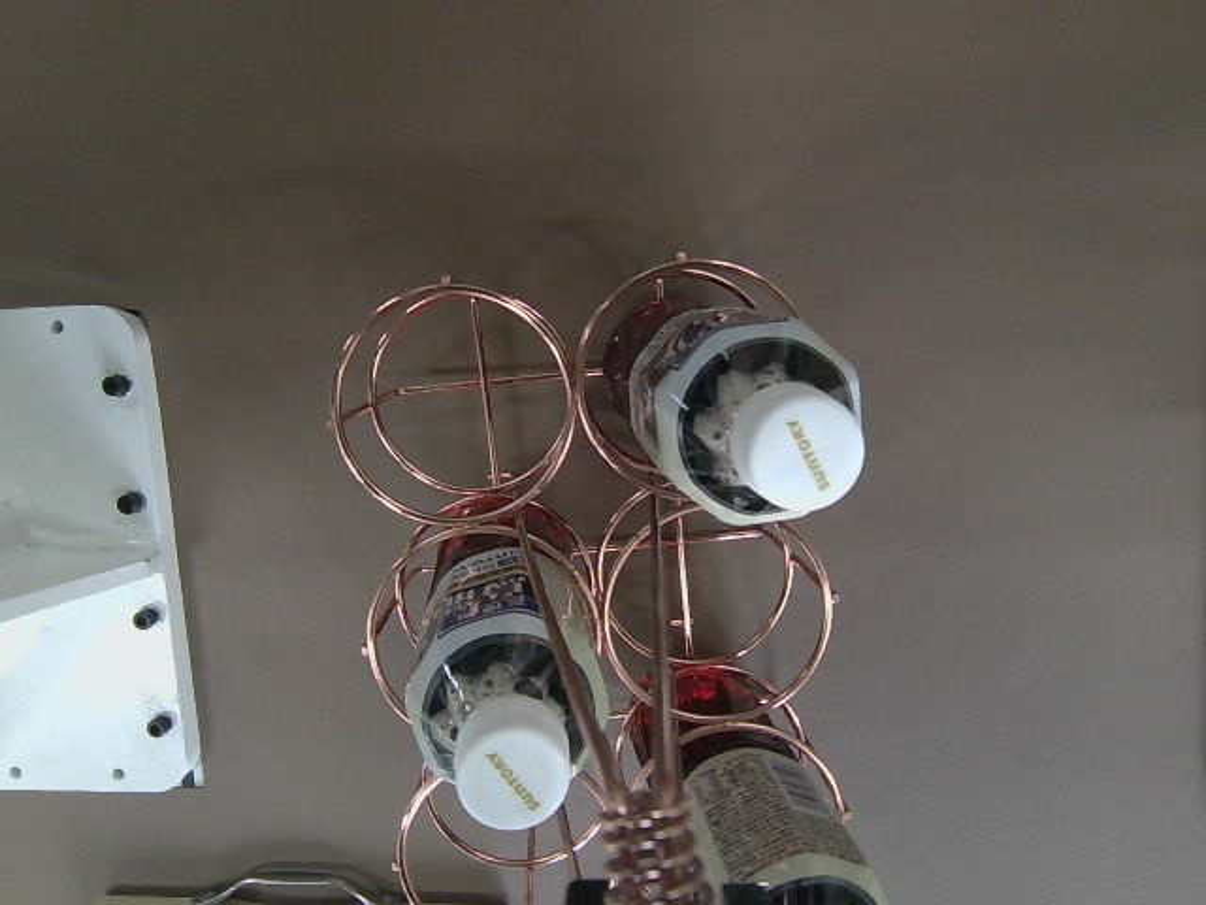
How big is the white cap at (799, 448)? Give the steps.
Physical span ≈ 3.7 cm
Endpoints: (740, 404), (850, 486)
Span in pixels = √((850 − 740)² + (486 − 404)²) = 137 px
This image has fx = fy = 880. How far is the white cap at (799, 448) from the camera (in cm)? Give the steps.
Distance = focal length × physical span / span in pixels = 880 × 3.7 / 137 = 23.8 cm
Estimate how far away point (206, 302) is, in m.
0.442
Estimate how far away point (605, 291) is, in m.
0.426
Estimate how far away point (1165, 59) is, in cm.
38.8
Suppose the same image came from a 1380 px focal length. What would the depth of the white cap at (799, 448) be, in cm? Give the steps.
Distance = focal length × physical span / span in pixels = 1380 × 3.7 / 137 = 37.3 cm
